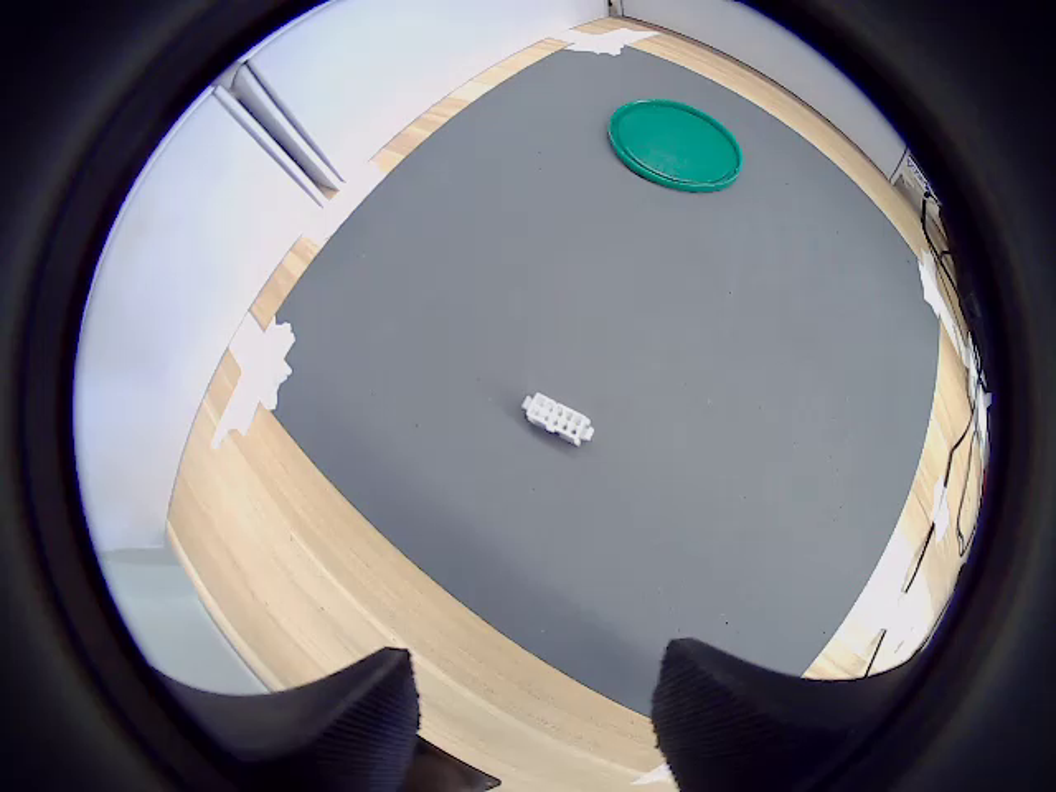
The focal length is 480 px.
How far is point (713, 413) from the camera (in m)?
0.200
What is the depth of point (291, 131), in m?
0.162
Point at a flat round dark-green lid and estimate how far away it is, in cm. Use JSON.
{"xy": [674, 144], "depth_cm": 21.8}
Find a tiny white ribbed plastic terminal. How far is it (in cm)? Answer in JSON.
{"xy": [558, 418], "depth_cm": 18.7}
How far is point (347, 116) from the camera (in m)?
0.196
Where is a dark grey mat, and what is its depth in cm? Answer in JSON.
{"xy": [693, 363], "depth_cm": 20.4}
